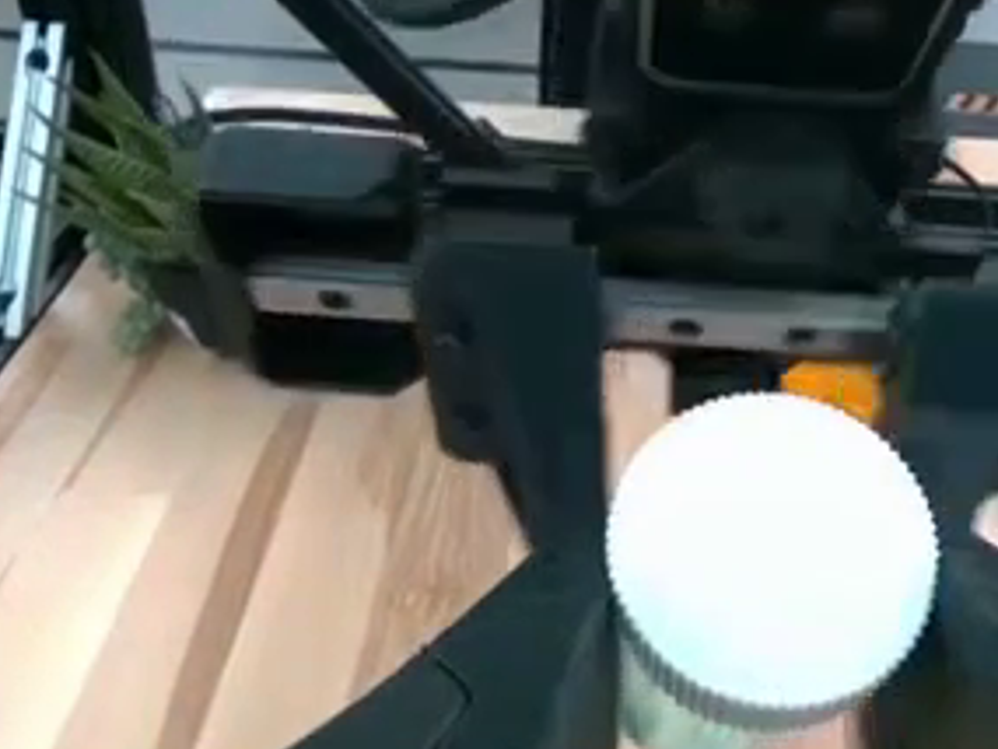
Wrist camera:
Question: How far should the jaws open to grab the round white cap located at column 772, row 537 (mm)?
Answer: 26

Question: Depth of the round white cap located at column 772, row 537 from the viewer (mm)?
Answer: 88

